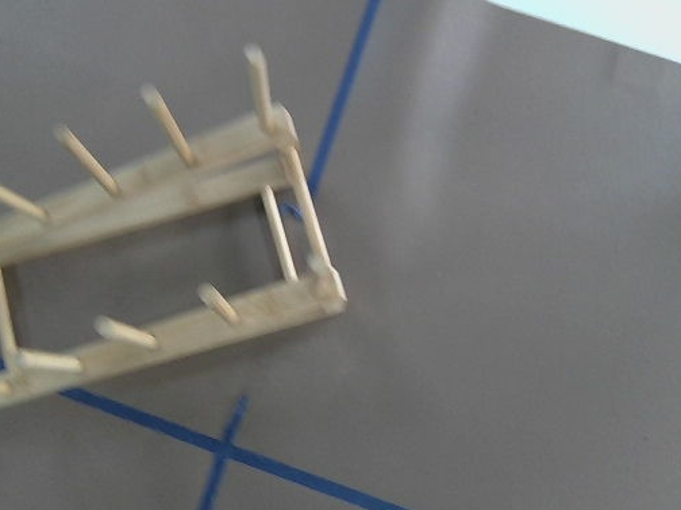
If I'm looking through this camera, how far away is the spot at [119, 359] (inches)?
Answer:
17.3 inches
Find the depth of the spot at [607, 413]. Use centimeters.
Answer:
46.6 centimeters
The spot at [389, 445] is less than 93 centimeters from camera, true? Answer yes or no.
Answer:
Yes
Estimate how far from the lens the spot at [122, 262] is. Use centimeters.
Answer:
47.5 centimeters
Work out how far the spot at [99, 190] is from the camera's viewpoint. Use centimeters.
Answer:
43.2 centimeters
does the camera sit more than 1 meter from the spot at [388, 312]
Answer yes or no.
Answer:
No
